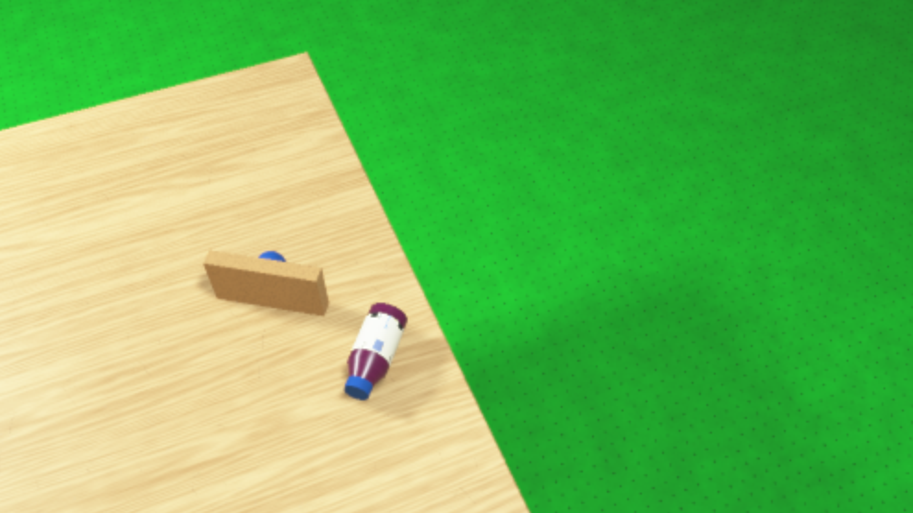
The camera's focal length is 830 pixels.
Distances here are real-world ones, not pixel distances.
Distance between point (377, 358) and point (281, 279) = 150 mm
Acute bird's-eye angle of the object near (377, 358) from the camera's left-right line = 73°
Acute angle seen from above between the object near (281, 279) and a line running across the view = 11°
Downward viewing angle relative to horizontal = 52°
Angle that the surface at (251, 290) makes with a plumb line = 0°
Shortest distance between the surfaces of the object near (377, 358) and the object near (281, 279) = 57 mm
